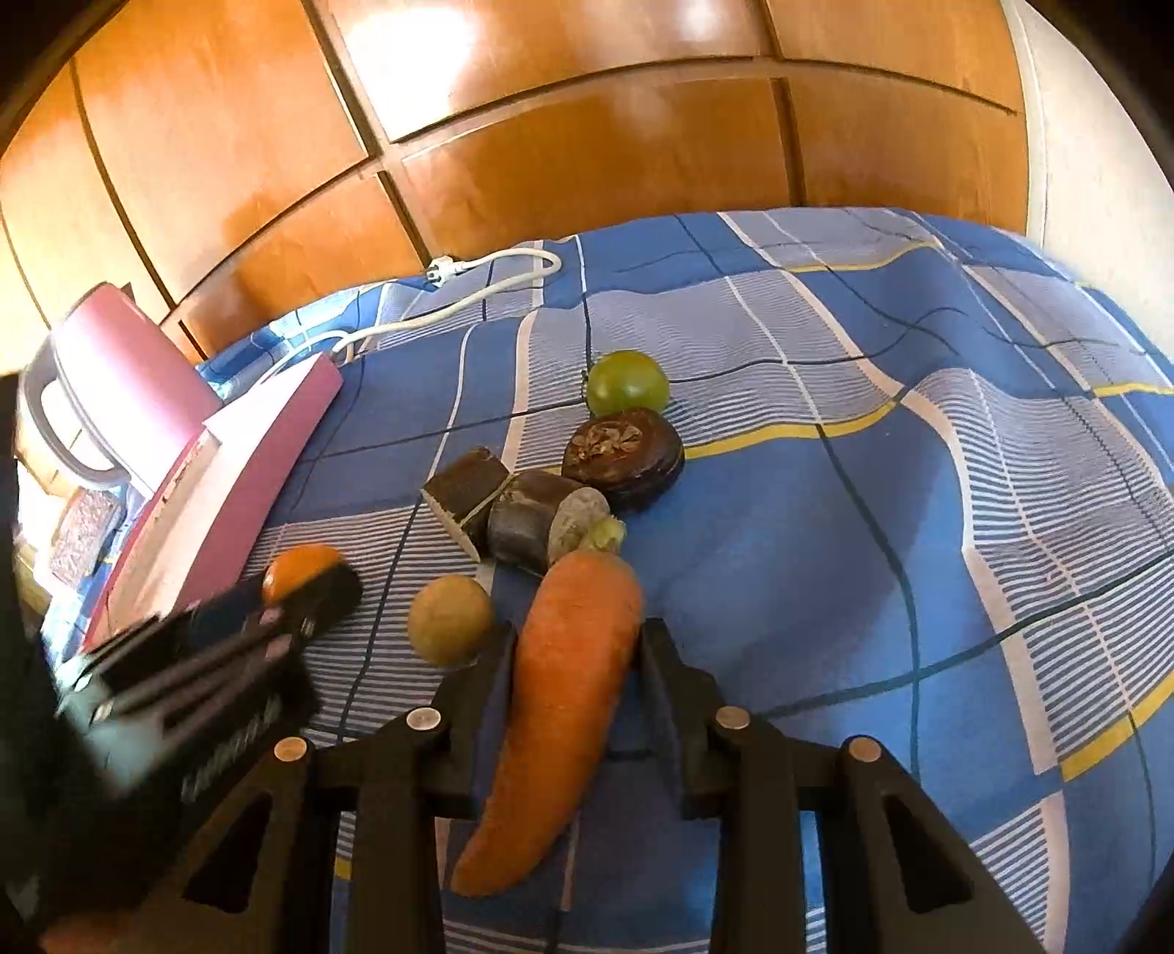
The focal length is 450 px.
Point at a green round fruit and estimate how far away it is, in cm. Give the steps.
Pixel: (629, 382)
Edges: (584, 385), (669, 379)
Span in the image = √((669 - 584)² + (385 - 379)²) = 85 px
True span ≈ 3.4 cm
Distance from the camera = focal length × true span / span in the image = 450 × 3.4 / 85 = 18.0 cm
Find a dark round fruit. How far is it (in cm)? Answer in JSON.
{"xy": [624, 456], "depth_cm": 14.5}
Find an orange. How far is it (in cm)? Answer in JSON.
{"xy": [301, 566], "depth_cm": 14.3}
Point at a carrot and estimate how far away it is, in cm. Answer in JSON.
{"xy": [566, 698], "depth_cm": 9.7}
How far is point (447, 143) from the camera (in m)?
0.306
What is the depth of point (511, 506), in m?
0.133
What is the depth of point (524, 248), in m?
0.350
